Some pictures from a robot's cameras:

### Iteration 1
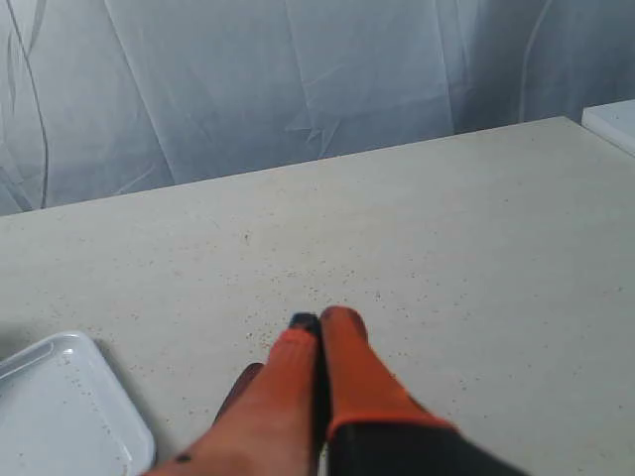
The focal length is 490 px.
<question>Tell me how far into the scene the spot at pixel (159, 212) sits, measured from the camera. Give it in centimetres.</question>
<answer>63.0</answer>
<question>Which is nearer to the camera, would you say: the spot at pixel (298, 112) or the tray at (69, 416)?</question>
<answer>tray at (69, 416)</answer>

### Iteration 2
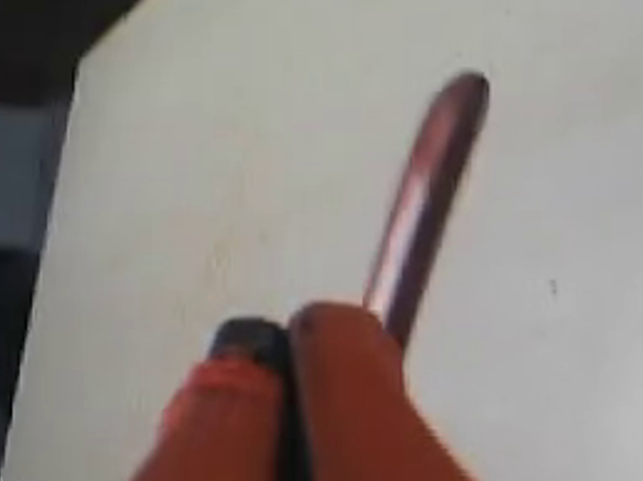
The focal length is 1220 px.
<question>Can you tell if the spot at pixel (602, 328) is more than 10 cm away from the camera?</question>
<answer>yes</answer>
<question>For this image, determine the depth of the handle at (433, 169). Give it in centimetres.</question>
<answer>21.3</answer>
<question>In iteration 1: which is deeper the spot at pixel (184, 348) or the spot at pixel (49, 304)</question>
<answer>spot at pixel (49, 304)</answer>
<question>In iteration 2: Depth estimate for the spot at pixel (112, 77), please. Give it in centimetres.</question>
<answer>82.5</answer>
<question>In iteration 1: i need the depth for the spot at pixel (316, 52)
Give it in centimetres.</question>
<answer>71.3</answer>
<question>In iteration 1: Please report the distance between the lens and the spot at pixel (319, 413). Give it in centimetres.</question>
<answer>10.4</answer>
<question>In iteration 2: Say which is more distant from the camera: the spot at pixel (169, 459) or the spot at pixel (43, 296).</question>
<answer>spot at pixel (43, 296)</answer>
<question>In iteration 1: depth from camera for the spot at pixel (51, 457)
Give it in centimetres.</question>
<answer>33.3</answer>
